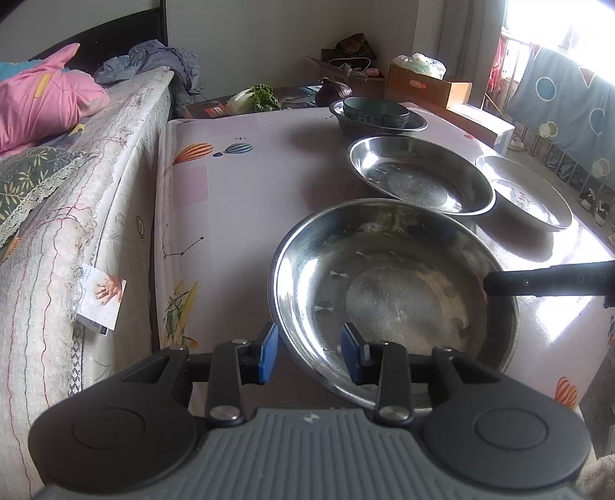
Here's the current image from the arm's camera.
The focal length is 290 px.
> Need to know if the point at (489, 59) is further from the camera than the point at (512, 188). True or false?
true
> Need to know if the point at (137, 201) is further from the camera than the point at (391, 331). True or false?
true
> Need to know if the point at (217, 218) is further from the camera than the point at (295, 277). True or false?
true
> What is the distance between the camera and the point at (513, 120)? In mm, please.
1950
> Measure the point at (295, 277) to the point at (489, 59), straight line. In mm, please.
1757
> What is the distance between the point at (512, 188) and the point at (513, 120), measured point to point? In mm, please.
2551
> Determine the distance from the point at (391, 331) to the point at (217, 218). In mm, please.
214
